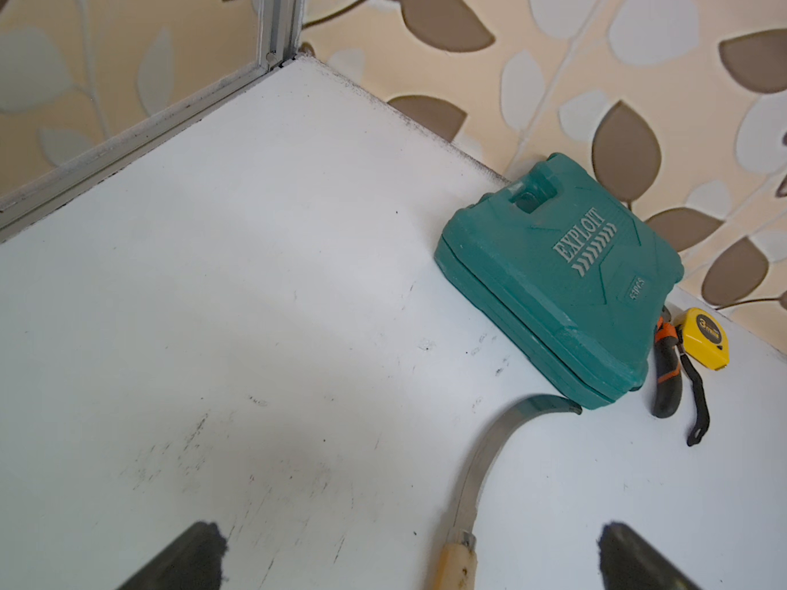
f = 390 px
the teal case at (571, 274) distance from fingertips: 281 millimetres
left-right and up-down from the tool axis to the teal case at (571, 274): 135 millimetres to the right, 23 millimetres down
